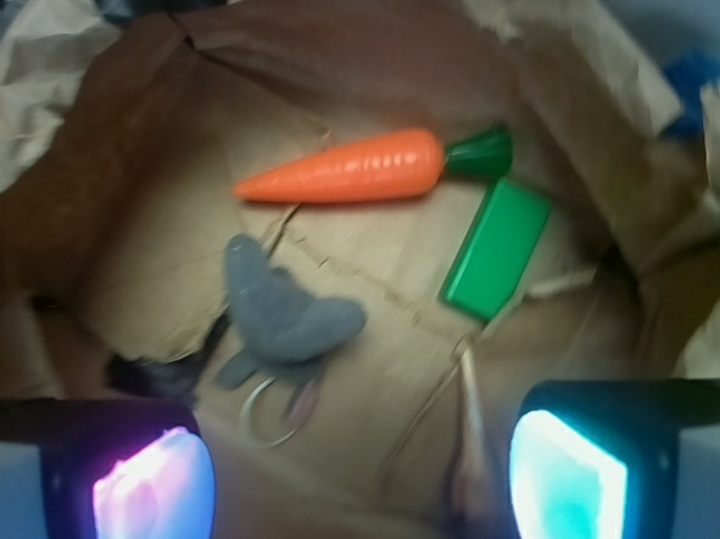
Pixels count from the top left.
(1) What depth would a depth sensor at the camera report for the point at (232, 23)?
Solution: 183 mm
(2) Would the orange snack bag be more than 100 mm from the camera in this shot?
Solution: orange snack bag not visible
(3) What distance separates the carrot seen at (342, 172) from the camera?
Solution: 183 mm
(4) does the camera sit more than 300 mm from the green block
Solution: no
